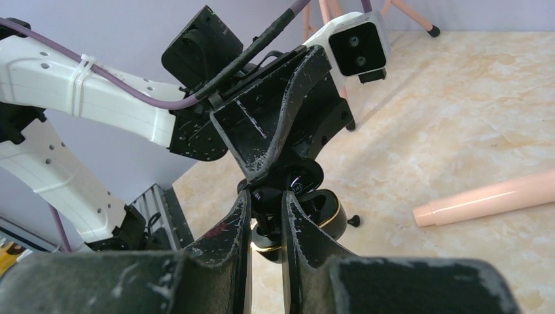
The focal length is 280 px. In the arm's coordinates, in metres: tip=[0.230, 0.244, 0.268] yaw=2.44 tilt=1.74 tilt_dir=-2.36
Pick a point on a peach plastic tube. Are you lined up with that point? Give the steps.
Peach plastic tube: pixel (525, 192)
Spot straight below the gripper: below the image
Error right in the image: about 0.194 m
Error up in the image: about 0.109 m
Image right, in the arm's axes = (cos(yaw), sin(yaw)) = (cos(2.44), sin(2.44)) = (-0.764, 0.645)
Image up, in the arm's axes = (-sin(yaw), cos(yaw)) = (-0.645, -0.764)
Move = error right * image right + error up * image up = 0.194 * (-0.764, 0.645) + 0.109 * (-0.645, -0.764) = (-0.219, 0.042) m
New position = tip + move = (0.230, 0.244) + (-0.219, 0.042) = (0.011, 0.286) m
Distance to move = sqrt((-0.219)^2 + 0.042^2) = 0.223 m
Lined up (within 0.02 m)? 0.223 >= 0.02, so no
